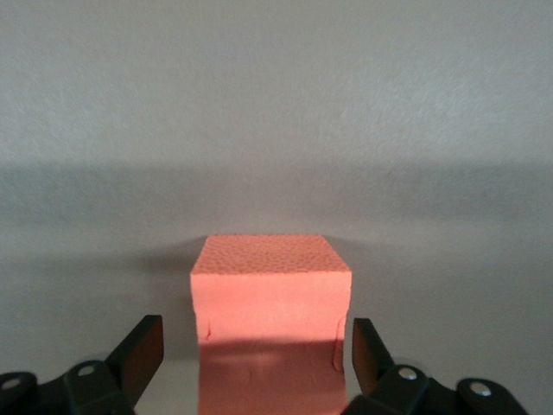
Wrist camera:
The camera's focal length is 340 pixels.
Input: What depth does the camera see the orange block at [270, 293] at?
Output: Estimated at 117 millimeters.
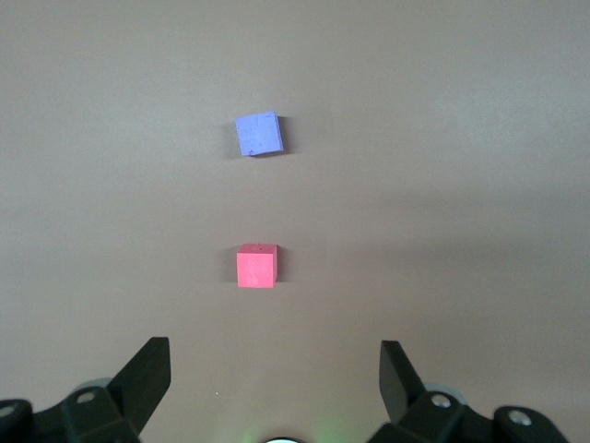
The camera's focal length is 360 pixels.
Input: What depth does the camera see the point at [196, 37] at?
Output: Estimated at 572 millimeters.
